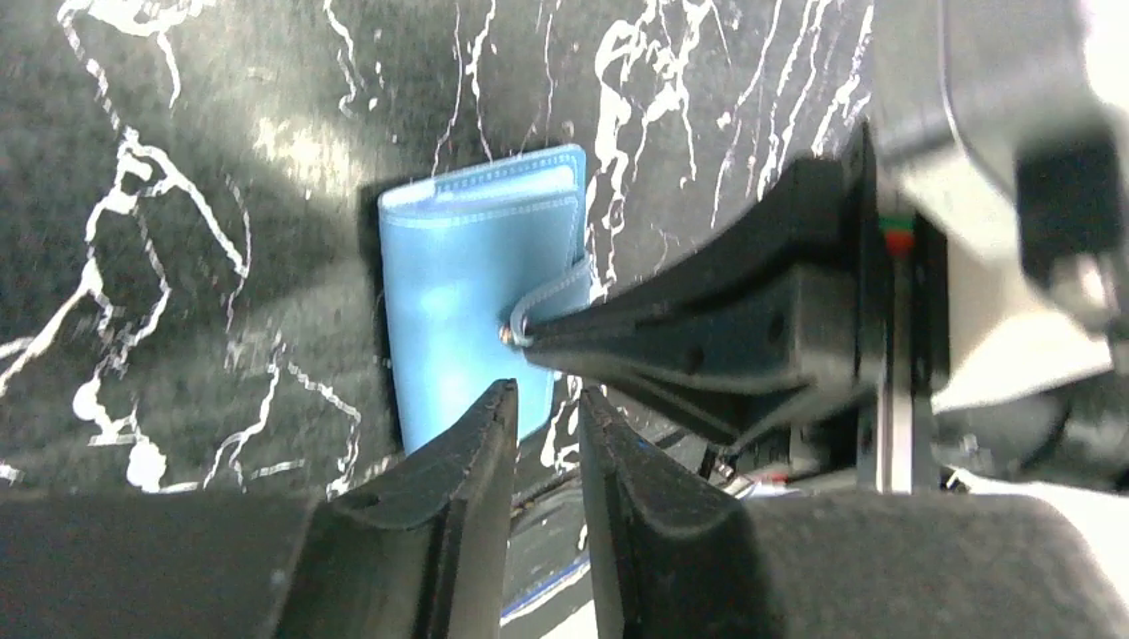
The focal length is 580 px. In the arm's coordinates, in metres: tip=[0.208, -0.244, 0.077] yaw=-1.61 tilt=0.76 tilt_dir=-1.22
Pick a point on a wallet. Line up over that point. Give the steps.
Wallet: pixel (487, 269)
Spot straight below the gripper: (436, 309)
Offset right in the image ≈ 0.021 m
Offset up in the image ≈ 0.007 m
Image right, in the arm's axes = (cos(yaw), sin(yaw)) = (cos(-1.61), sin(-1.61)) = (-0.039, -0.999)
Image up, in the arm's axes = (-sin(yaw), cos(yaw)) = (0.999, -0.039)
Move = offset right × image right + offset up × image up = 0.021 × (-0.039, -0.999) + 0.007 × (0.999, -0.039) = (0.006, -0.021) m
Goal = tip + move = (0.208, -0.244) + (0.006, -0.021) = (0.214, -0.265) m
Length of the move = √(0.006² + (-0.021)²) = 0.022 m
Lined up to begin with (within 0.02 m)? 0.022 ≥ 0.02, so no
